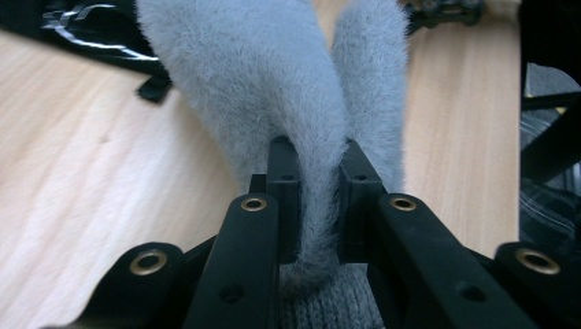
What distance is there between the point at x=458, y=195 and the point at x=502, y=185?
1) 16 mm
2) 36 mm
2)
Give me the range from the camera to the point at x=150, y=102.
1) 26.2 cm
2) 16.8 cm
2)
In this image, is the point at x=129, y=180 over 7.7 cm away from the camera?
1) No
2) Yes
2)
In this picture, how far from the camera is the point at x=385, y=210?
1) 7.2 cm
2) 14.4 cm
1)
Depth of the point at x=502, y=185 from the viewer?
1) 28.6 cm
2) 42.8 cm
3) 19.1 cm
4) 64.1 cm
3)
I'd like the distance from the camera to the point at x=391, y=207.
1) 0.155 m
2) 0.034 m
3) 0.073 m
3)
